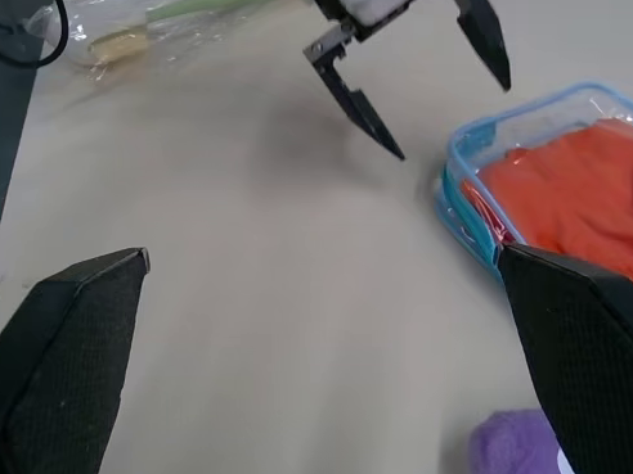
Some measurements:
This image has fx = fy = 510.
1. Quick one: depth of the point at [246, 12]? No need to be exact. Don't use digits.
fifty centimetres
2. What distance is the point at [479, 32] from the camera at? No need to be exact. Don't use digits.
twenty-six centimetres
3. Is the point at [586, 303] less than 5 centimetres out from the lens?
no
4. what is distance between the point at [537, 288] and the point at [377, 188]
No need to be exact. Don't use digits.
twenty-five centimetres
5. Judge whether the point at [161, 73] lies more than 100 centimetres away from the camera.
no
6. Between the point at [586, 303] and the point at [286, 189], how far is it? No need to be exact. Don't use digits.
twenty-seven centimetres
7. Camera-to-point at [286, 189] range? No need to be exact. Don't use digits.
thirty-three centimetres
